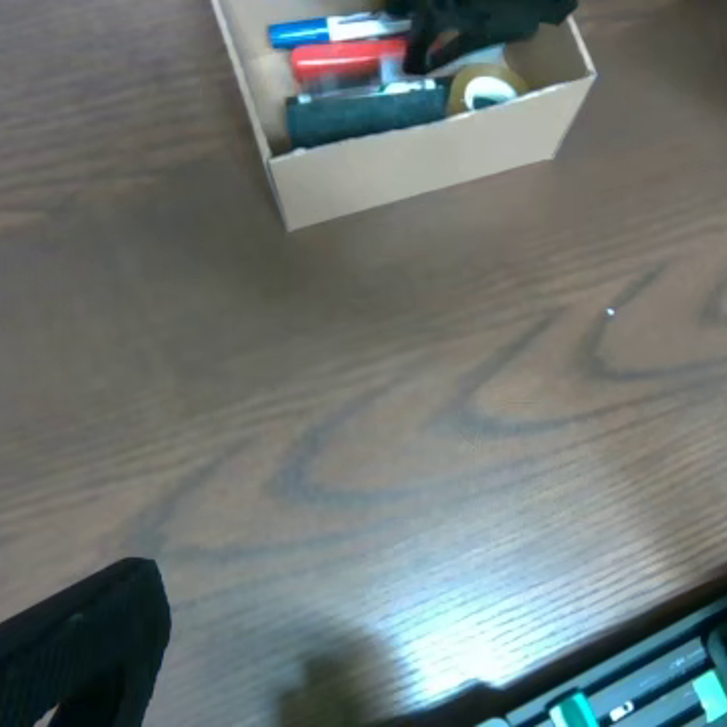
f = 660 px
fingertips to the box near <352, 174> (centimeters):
32.3
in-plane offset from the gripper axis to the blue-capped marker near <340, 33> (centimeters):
left by 8.1, then up by 7.9
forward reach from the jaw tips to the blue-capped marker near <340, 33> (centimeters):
41.1
